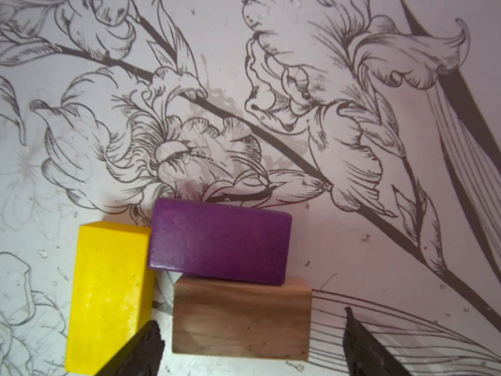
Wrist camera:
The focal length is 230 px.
Give me the range from the camera to the plain-wood block near <232, 318>. I need it in centimeters. A rough figure will do. Answer in a sentence.
=> From the look of it, the plain-wood block near <232, 318> is 10 cm from the camera.
Edge to edge, how wide is the purple block near <212, 241> (centimeters)? A rough figure will do. Answer in a sentence.
=> The breadth of the purple block near <212, 241> is about 3 cm.
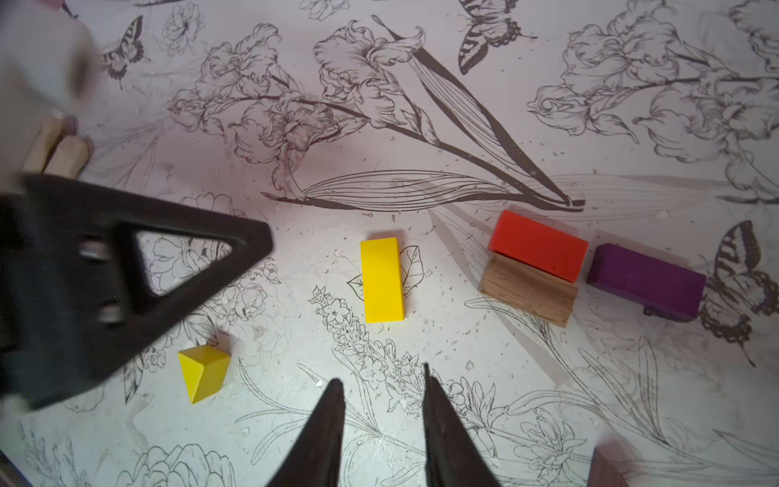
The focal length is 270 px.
Give me the range from the camera to the plain-wood block near <515, 283>. I need it in centimeters. A rough figure will do. Answer in a sentence.
=> From the look of it, the plain-wood block near <515, 283> is 20 cm from the camera.
Edge to edge, how wide is the red block near <526, 240> (centimeters)? A rough figure will do. Answer in a sentence.
=> The breadth of the red block near <526, 240> is about 3 cm.
